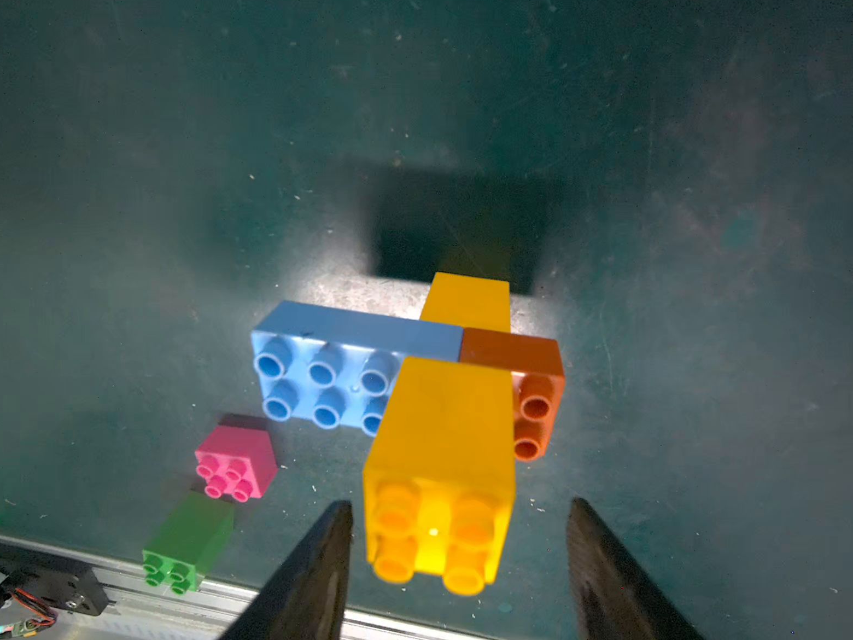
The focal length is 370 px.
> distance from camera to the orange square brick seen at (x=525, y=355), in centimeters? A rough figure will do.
About 11 centimeters
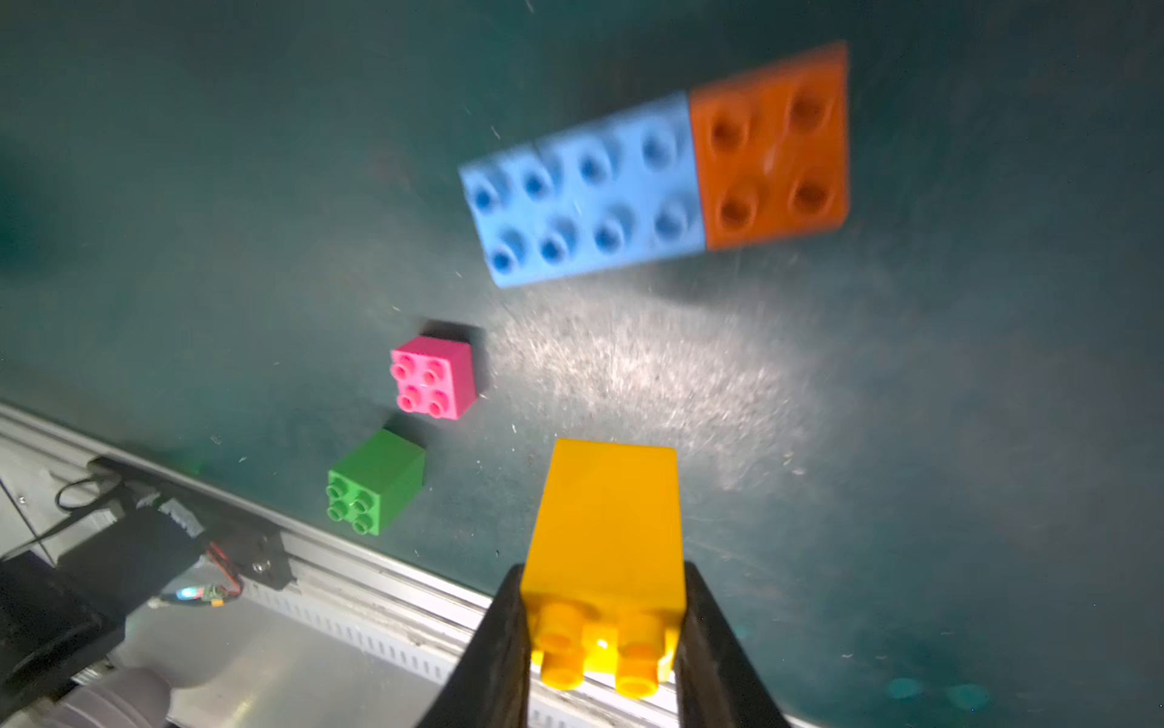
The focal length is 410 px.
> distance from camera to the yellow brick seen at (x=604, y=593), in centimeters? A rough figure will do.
About 8 centimeters
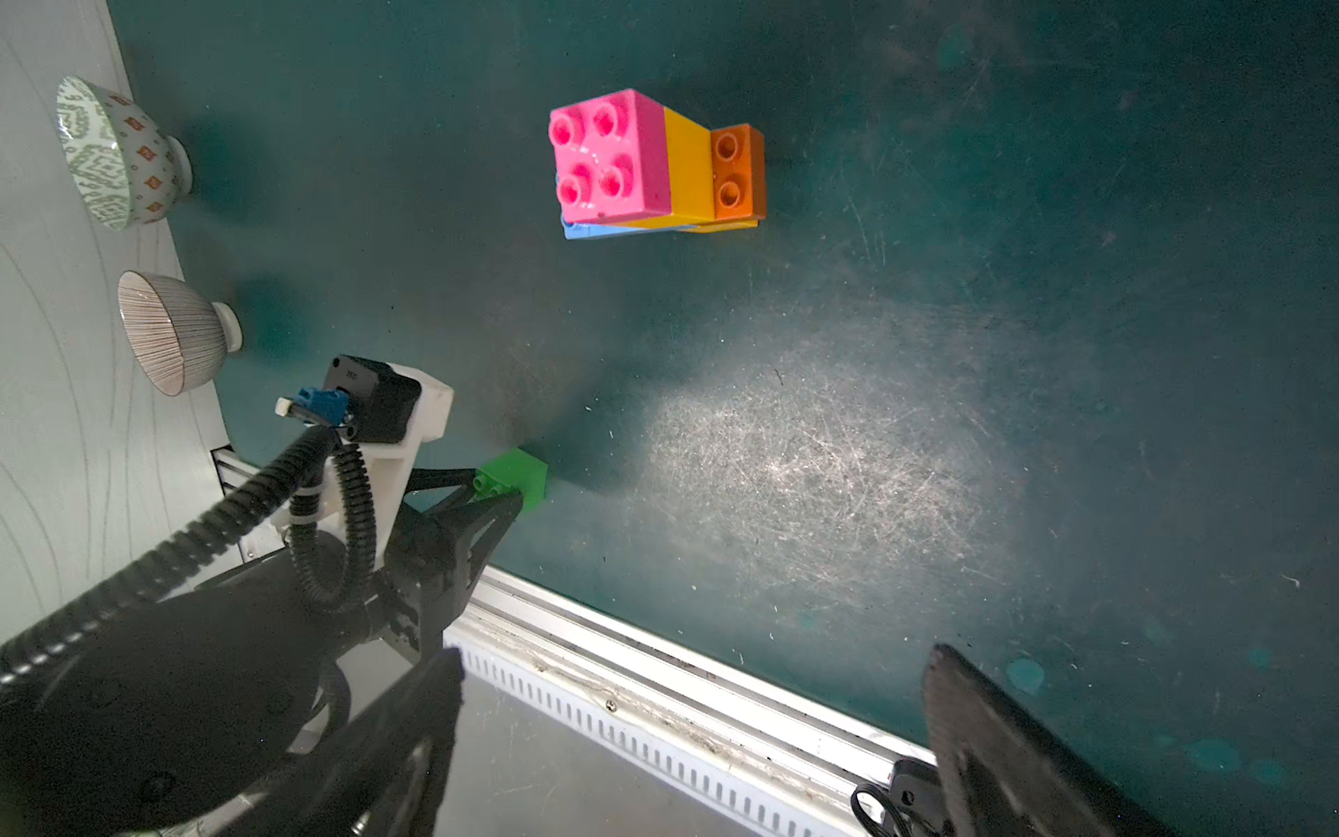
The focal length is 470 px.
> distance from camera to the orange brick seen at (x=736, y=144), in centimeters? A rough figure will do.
About 18 centimeters
